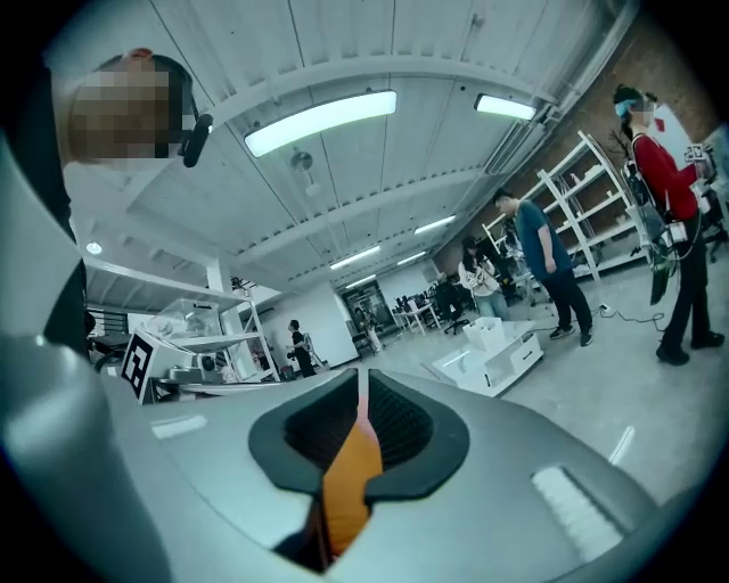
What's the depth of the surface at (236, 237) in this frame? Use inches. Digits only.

86.1

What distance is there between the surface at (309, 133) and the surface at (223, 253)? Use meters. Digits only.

2.203

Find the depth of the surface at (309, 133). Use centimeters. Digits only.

101.7

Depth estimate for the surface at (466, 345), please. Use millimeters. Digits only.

1631

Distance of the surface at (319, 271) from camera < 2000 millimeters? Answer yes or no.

no

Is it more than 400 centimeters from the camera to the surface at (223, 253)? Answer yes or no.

no

